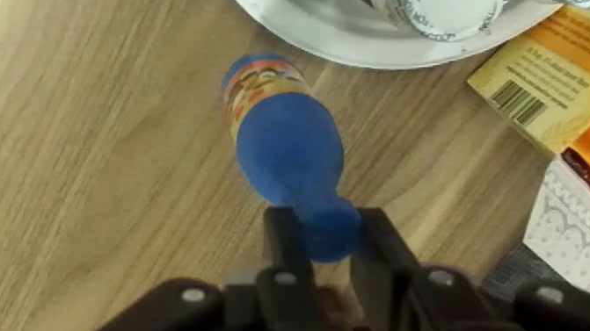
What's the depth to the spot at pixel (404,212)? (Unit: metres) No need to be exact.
0.38 m
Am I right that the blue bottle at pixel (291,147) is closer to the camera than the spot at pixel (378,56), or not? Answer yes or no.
yes
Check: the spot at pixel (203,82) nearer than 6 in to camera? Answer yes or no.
no
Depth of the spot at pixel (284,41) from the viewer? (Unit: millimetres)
313 mm
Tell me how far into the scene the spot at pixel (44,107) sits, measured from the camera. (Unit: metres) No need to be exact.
0.30 m
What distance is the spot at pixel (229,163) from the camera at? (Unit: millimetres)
339 mm
